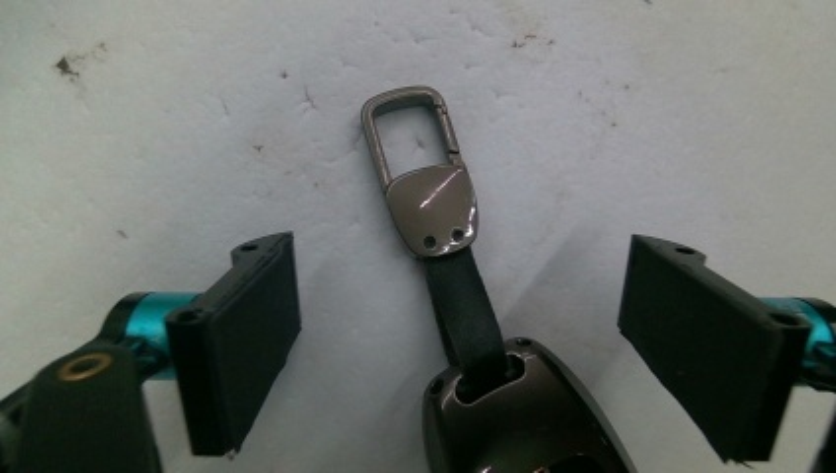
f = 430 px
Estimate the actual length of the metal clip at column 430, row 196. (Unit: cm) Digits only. 4.2
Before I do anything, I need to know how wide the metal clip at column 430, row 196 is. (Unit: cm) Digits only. 2.0
